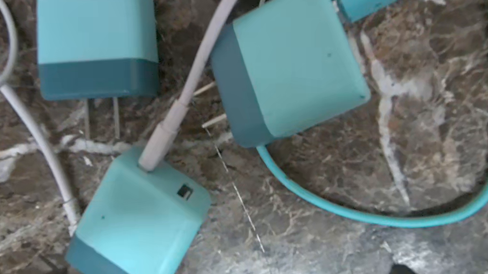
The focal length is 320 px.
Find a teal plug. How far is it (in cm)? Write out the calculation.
Pixel: (288, 77)
Edge pixels: (219, 90), (347, 37)
Size in pixels = √((347 − 219)² + (90 − 37)²) = 139 px
Actual size ≈ 4.4 cm
Distance from the camera = focal length × actual size ÷ size in pixels = 320 × 4.4 ÷ 139 = 10.1 cm
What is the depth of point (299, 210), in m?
0.14
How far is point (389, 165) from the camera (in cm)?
13.4
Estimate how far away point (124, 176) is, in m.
0.12
